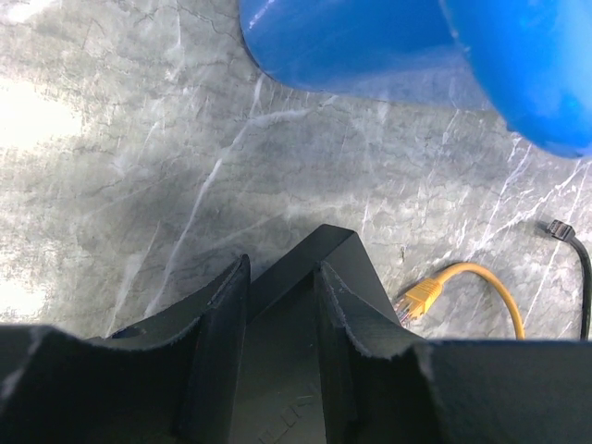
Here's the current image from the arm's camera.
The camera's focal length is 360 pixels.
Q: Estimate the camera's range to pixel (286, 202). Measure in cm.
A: 17.0 centimeters.
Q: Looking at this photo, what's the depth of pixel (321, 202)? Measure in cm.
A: 18.0 centimeters.
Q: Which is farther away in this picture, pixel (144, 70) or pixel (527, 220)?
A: Pixel (527, 220).
